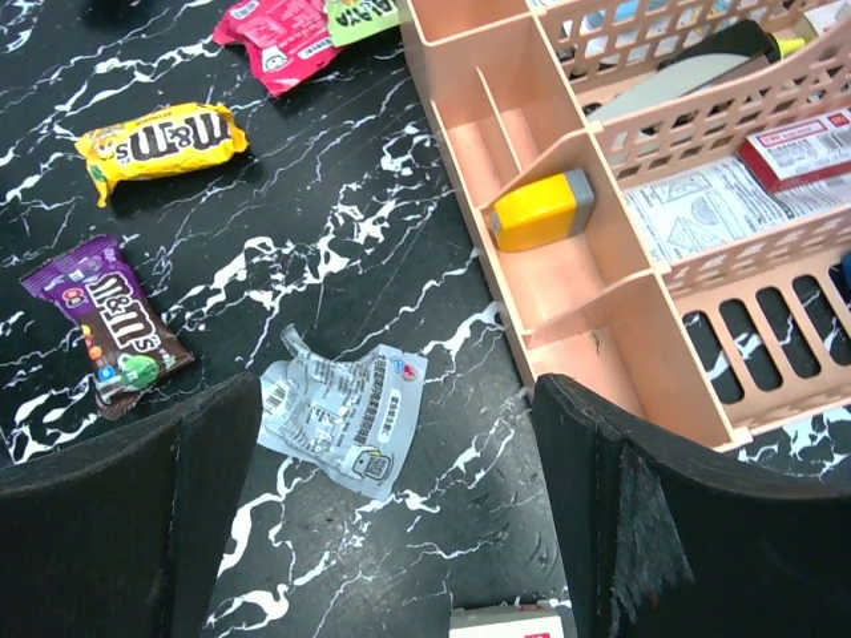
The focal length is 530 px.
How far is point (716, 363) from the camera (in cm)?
31.0
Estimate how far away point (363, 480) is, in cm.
29.9
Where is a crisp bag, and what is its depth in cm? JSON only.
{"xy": [343, 418], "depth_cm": 29.1}
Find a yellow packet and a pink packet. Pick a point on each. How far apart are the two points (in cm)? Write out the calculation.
Yellow packet: pixel (190, 136), depth ≈ 36.4 cm
Pink packet: pixel (285, 36), depth ≈ 39.1 cm
Offset across the image ≈ 10.3 cm
Depth offset = 39.1 - 36.4 = 2.7 cm
Total distance = √(offset across the image² + depth offset²) = √(10.3² + 2.7²) = 10.6 cm
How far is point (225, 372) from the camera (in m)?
0.335
